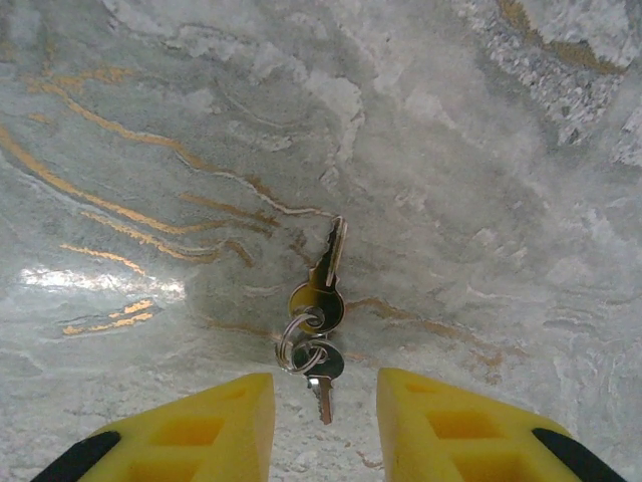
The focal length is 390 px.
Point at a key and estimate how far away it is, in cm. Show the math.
Position in the image: (328, 369)
Endpoints: (308, 386), (343, 369)
Apparent size = sqrt((343 - 308)^2 + (386 - 369)^2) = 39 px
Physical size: about 1.1 cm
Depth = focal length * physical size / apparent size = 390 * 1.1 / 39 = 11.0 cm
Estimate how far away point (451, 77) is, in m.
0.08
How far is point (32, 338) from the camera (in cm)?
9.1
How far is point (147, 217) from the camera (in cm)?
8.5
